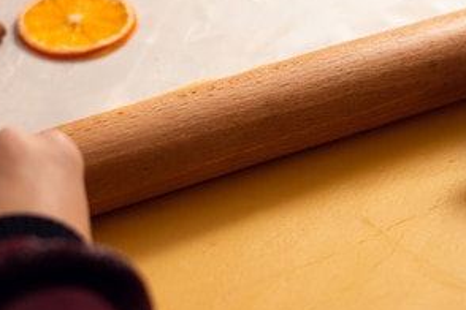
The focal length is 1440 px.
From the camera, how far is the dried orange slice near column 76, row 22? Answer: 772 millimetres
